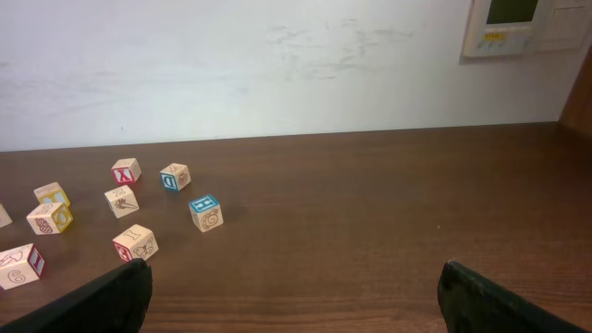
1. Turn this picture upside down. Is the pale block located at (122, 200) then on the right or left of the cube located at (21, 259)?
Left.
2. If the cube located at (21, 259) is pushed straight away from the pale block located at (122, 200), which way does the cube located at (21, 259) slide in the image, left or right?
Left.
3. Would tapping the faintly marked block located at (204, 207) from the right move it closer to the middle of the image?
No.
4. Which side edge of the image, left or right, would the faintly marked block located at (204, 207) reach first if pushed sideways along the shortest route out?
Left.
